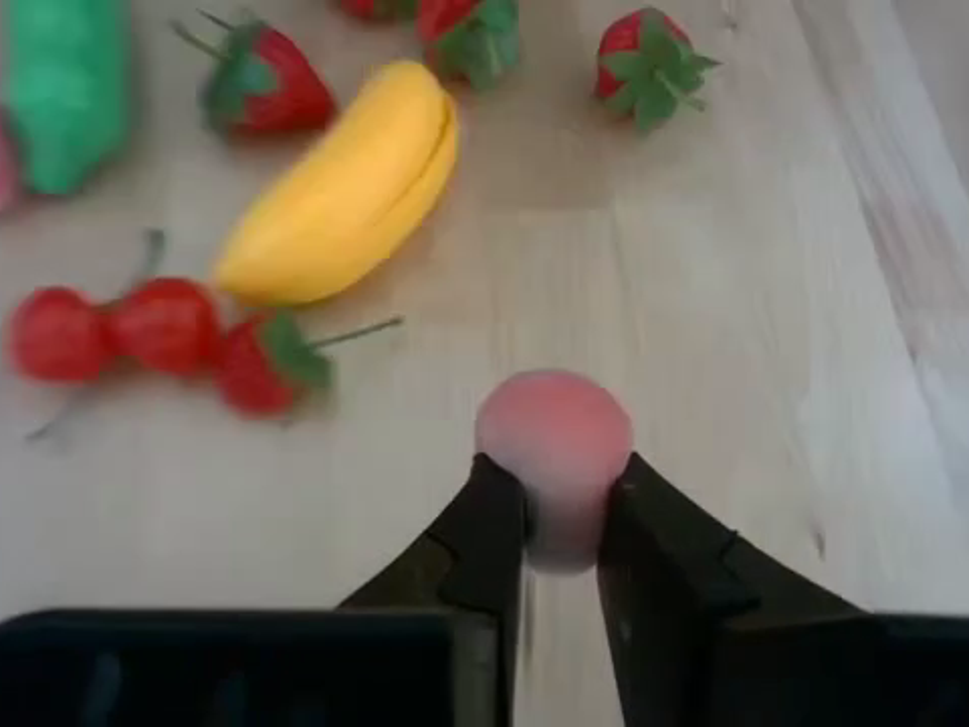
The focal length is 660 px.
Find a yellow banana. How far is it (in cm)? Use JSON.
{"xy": [328, 225], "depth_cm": 16.9}
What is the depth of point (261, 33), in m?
0.19
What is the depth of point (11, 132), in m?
0.18
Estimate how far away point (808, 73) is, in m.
0.26
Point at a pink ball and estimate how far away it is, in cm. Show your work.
Location: (556, 435)
Edges: (525, 375), (600, 534)
Apparent span = √((600 - 525)² + (534 - 375)²) = 176 px
Actual span ≈ 2.7 cm
Depth = focal length × actual span / apparent span = 660 × 2.7 / 176 = 10.1 cm
